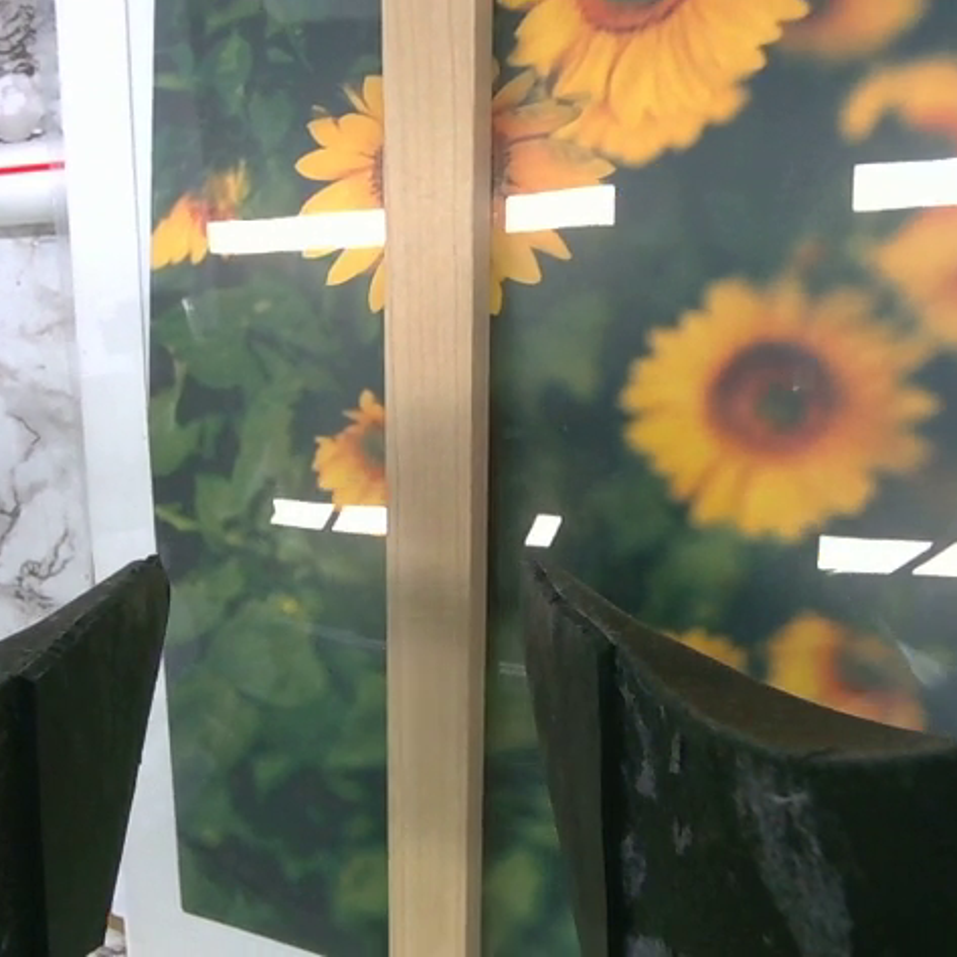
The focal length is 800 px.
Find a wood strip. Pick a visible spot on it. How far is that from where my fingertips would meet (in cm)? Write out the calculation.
Where the fingertips would meet: at (339, 581), depth ≈ 14.9 cm
Wood strip: at (433, 25), depth ≈ 16.9 cm
Ahead = object depth − fingertip depth = 16.9 − 14.9 = 2.0 cm
Right of the fingertips ≈ 1.9 cm
Down from the fingertips ≈ -11.7 cm
Total distance = √(ahead² + right² + down²) = √(2.0² + 1.9² + (-11.7)²) = 12.0 cm
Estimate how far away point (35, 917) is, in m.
0.089
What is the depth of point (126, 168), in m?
0.223
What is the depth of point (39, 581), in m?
0.283
